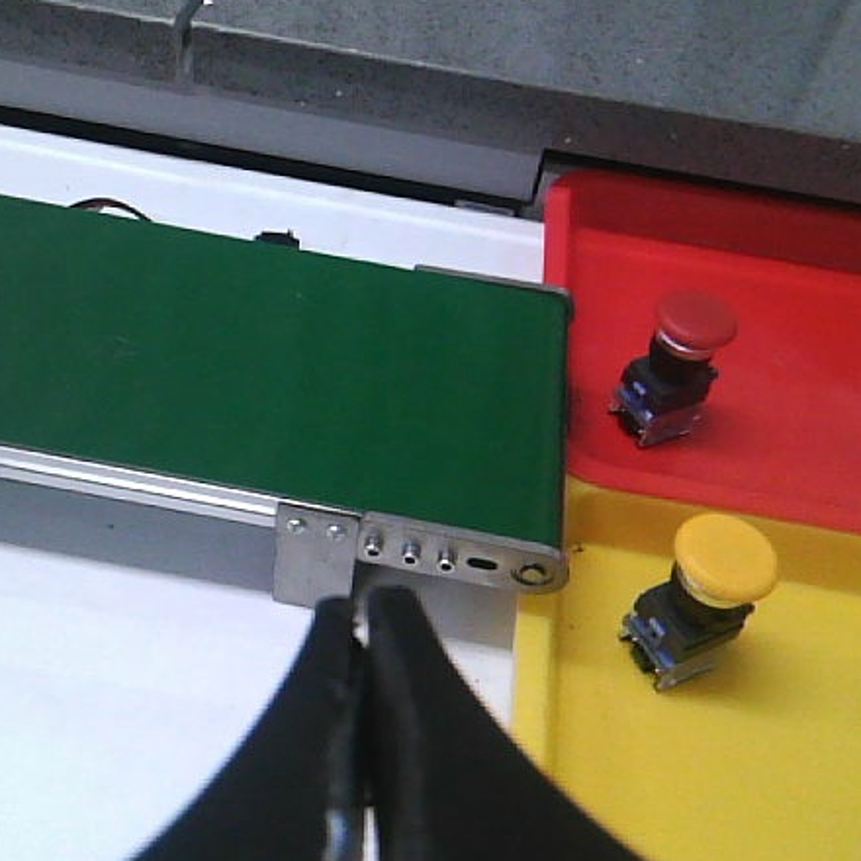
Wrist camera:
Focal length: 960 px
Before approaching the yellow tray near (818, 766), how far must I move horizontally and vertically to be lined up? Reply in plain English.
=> 178 millimetres to the right and 197 millimetres down, then it's aligned.
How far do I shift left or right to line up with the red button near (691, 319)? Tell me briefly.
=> 148 millimetres to the right, approximately.
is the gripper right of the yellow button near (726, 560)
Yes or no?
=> No.
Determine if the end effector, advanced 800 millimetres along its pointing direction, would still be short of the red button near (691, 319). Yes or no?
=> No.
